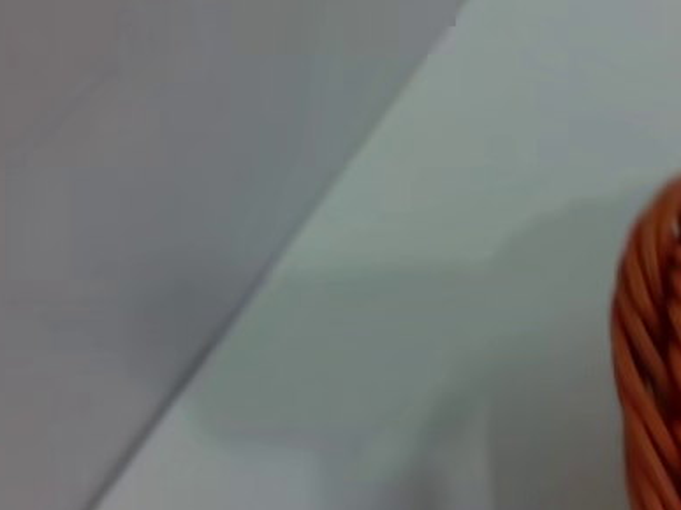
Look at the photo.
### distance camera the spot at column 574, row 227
approx. 308 millimetres

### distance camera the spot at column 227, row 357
approx. 325 millimetres

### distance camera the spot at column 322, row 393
approx. 312 millimetres

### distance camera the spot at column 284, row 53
approx. 267 millimetres

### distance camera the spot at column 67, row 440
approx. 291 millimetres

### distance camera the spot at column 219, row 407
approx. 320 millimetres

